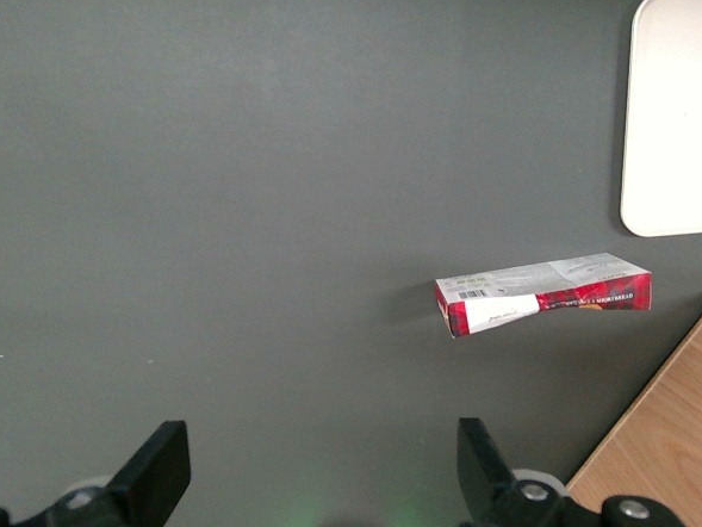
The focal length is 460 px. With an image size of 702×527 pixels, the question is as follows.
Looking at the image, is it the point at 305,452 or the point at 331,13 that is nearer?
the point at 331,13

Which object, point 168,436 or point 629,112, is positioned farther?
point 629,112

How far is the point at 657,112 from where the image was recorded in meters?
0.518

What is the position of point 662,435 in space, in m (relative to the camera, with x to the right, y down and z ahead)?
(0.370, 0.205, 0.539)

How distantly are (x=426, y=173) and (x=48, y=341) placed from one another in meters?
0.552

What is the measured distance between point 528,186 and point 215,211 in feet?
1.245

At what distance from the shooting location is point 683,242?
1.821ft

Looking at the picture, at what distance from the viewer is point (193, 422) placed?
2.133ft

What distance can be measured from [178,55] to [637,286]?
0.557 metres

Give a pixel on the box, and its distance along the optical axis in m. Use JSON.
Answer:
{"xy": [546, 293], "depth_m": 0.476}

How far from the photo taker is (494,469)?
4.49 inches

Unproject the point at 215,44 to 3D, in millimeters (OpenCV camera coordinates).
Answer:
(-153, -245, 524)

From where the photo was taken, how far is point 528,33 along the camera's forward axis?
50.7cm

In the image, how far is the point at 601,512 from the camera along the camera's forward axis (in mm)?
101

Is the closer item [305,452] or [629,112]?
[629,112]

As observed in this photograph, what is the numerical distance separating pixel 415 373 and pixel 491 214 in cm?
23.1

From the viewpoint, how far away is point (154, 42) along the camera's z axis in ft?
1.726

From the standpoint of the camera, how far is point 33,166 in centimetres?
56.8
